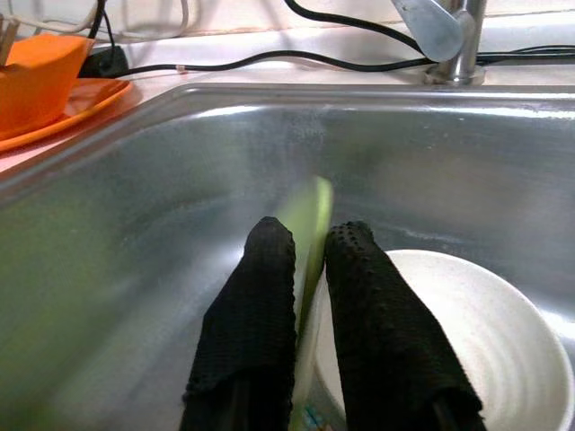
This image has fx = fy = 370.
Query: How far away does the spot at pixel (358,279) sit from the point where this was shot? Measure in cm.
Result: Approx. 7.1 centimeters.
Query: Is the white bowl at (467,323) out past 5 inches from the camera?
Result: Yes.
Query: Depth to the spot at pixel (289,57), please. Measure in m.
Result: Approx. 0.380 meters.
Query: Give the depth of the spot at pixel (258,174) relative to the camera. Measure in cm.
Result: Approx. 33.6 centimeters.
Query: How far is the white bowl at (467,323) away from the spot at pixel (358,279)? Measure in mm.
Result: Approx. 238 millimeters.
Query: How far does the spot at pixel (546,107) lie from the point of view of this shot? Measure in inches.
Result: Approx. 9.4 inches.
